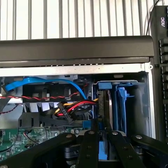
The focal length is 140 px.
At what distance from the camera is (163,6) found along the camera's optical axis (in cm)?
32.1

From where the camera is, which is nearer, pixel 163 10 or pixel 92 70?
pixel 92 70

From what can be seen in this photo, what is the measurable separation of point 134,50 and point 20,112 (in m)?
0.29

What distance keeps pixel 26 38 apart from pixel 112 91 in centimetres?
27.5

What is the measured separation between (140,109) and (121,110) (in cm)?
2.9

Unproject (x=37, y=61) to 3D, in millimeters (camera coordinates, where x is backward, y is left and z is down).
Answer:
(-168, 56, -27)

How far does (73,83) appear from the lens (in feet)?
0.69

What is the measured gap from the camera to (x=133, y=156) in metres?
0.07

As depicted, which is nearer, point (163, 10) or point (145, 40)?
point (145, 40)

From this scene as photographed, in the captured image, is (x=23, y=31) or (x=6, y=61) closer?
(x=6, y=61)

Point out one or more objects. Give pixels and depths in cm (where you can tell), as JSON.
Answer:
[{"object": "flat blue data cable", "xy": [33, 80]}, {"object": "disk", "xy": [107, 108], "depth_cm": 18.0}]

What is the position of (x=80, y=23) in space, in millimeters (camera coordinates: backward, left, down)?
(-356, 8, -156)

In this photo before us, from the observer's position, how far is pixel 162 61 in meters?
0.31

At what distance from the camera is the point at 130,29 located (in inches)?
13.72

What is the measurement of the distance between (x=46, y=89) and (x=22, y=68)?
68mm

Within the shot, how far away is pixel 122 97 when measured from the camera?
0.20 meters

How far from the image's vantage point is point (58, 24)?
0.36 m

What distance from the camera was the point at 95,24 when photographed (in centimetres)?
35.4
